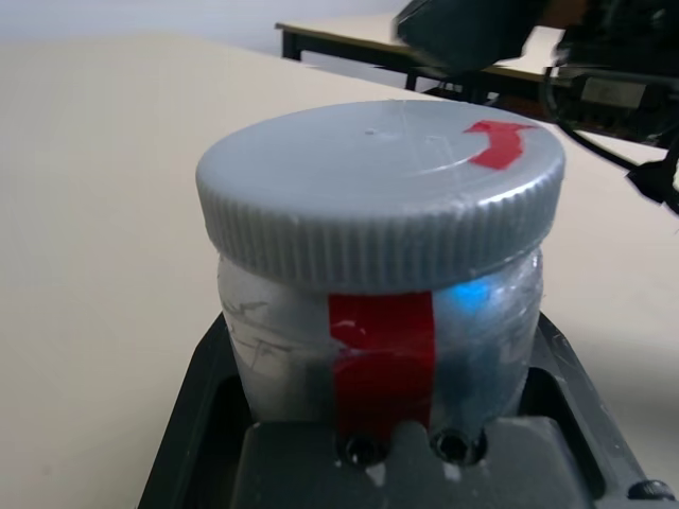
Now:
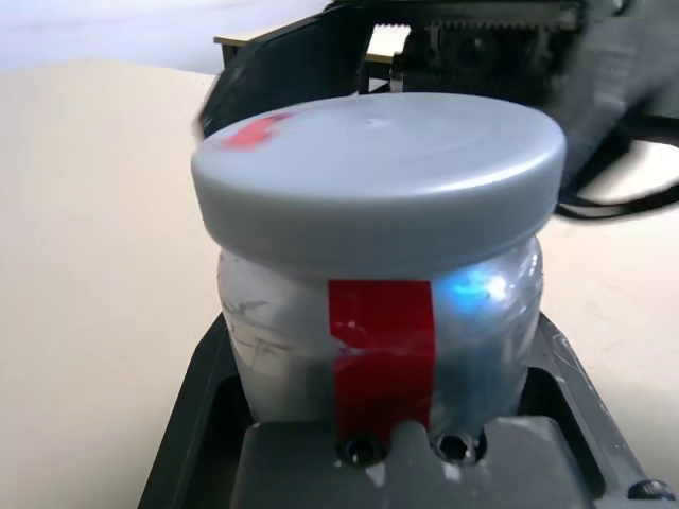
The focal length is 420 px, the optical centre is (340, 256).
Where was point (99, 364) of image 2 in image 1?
[163, 306]
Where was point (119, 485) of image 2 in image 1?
hidden
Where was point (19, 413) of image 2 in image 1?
[92, 338]
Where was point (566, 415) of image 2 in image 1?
on the gripper
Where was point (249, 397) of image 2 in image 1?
on the gripper
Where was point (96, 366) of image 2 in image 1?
[160, 307]
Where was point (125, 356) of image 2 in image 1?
[188, 302]
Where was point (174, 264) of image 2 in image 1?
hidden
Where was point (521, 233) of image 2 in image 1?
on the gripper
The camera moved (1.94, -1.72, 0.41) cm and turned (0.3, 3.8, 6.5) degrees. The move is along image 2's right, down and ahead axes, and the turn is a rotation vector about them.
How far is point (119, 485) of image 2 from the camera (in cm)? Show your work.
Same point in image 1: hidden, so can't triangulate
Estimated depth ≈ 17.7 cm
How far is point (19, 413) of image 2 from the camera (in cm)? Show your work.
Same point in image 1: (92, 338)
Lens distortion: small
Without the rotation = (92, 338) rotated by (-0.3, -3.8, -6.5) degrees = (64, 374)
Parallax in x = 64 - 19 = 45 px
Pixels from centre = 64 - 340 = -276 px
Depth = (focal length × move right - pixels from centre × move ahead) / parallax = (420 × 1.94 - (-276) × 0.41) / 45 = (814.8 - (-113.16)) / 45 = 927.96 / 45 = 20.6 cm
